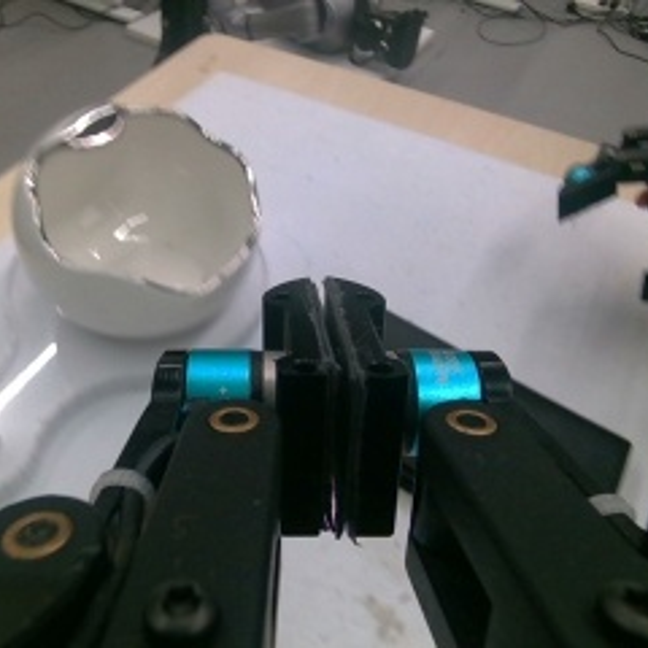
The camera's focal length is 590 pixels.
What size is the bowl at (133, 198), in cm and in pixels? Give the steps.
Physical size ≈ 12.8 cm
Edge pixels: (14, 221), (257, 221)
Size in the image = 257 - 14 = 243 px
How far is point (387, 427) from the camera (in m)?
0.084
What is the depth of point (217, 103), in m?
0.553
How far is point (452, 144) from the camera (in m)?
0.531
